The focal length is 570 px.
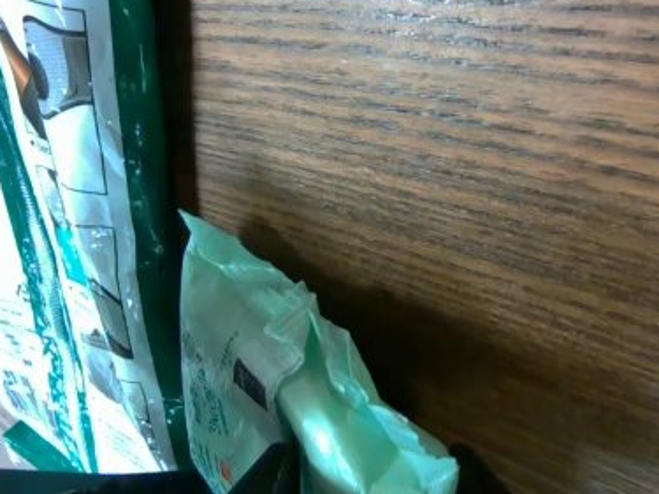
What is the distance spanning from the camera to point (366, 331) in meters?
0.12

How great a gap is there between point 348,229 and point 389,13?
0.128ft

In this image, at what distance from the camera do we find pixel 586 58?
7.0cm

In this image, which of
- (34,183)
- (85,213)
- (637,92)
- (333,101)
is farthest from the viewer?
(34,183)

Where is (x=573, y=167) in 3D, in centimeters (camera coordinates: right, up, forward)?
(3.3, 1.1, 7.6)

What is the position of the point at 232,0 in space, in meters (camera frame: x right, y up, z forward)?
(-0.017, 0.044, 0.105)

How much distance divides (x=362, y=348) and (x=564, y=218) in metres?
0.05

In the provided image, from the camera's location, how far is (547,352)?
8.9cm

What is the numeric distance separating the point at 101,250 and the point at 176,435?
5.6 centimetres

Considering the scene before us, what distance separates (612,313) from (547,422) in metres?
0.03

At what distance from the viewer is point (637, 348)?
0.260 ft

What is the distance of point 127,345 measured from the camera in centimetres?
15.0

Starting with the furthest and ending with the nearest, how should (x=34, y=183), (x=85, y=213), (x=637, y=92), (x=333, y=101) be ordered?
1. (x=34, y=183)
2. (x=85, y=213)
3. (x=333, y=101)
4. (x=637, y=92)

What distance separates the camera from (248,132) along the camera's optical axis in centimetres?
11.6

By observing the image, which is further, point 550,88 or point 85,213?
point 85,213

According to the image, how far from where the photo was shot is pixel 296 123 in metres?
0.11

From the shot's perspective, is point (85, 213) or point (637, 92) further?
point (85, 213)

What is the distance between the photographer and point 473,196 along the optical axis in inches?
3.45

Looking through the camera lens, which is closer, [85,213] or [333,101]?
[333,101]

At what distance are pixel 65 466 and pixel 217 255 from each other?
186 mm

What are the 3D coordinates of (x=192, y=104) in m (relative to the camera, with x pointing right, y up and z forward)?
(-0.029, 0.030, 0.124)

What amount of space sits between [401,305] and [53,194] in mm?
104

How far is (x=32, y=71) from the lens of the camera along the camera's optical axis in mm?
131
